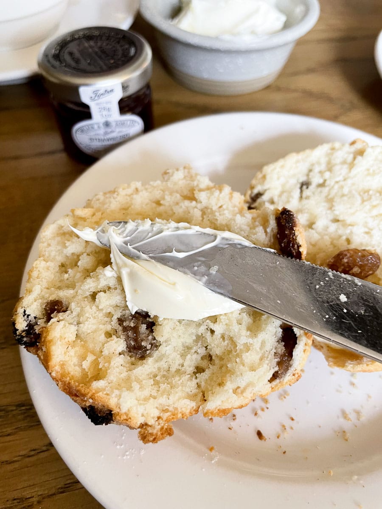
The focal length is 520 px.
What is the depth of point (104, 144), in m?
0.207
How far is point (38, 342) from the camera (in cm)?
15.0
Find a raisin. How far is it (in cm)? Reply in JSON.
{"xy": [285, 353], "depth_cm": 15.0}
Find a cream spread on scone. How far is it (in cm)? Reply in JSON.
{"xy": [157, 275], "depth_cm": 14.6}
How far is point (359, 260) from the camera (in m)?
0.161
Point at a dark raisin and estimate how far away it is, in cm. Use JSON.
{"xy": [290, 234], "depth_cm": 15.3}
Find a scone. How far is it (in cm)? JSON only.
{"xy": [140, 341], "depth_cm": 15.1}
